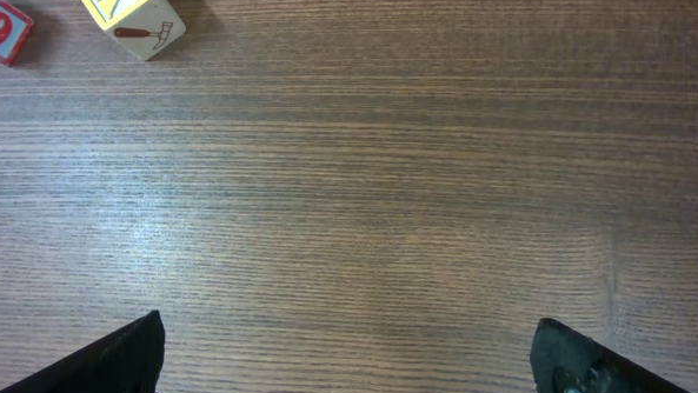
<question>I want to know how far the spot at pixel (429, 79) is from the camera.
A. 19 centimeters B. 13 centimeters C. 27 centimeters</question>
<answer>A.</answer>
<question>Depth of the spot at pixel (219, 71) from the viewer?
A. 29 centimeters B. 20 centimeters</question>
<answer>B.</answer>
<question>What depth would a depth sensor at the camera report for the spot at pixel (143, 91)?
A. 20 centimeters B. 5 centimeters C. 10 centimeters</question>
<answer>A.</answer>
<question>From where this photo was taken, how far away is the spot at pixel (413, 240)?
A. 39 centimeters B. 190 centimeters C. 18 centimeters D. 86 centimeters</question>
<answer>C.</answer>
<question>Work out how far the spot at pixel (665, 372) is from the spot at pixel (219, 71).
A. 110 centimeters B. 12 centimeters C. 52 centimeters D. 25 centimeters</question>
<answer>D.</answer>
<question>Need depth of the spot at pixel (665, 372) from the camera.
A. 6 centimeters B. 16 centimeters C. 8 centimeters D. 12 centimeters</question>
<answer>B.</answer>
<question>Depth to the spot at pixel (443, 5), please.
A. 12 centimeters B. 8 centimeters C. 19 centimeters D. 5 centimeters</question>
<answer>C.</answer>
